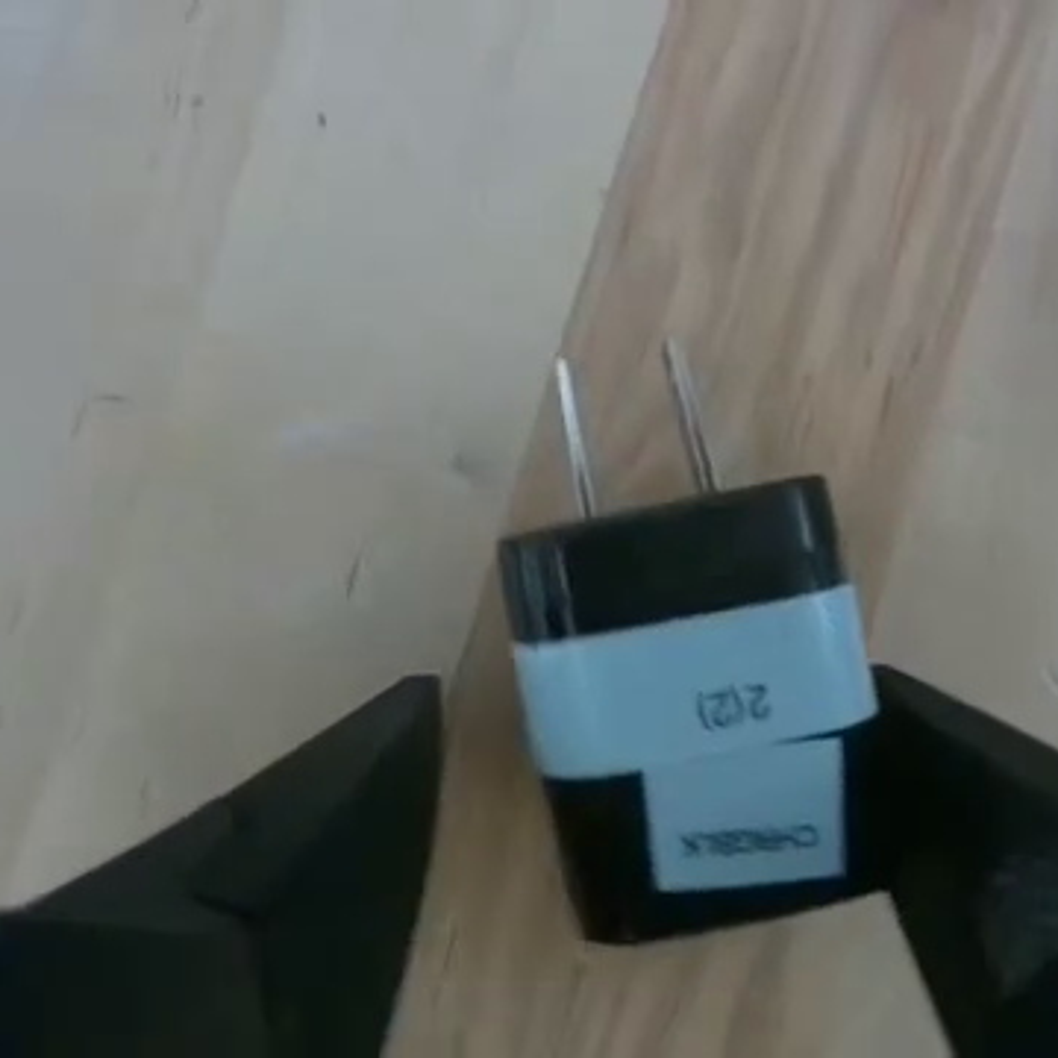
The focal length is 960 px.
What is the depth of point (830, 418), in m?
0.118
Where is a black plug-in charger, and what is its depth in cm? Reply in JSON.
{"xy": [700, 706], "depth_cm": 8.2}
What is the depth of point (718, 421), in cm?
11.7
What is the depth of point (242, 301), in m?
0.116
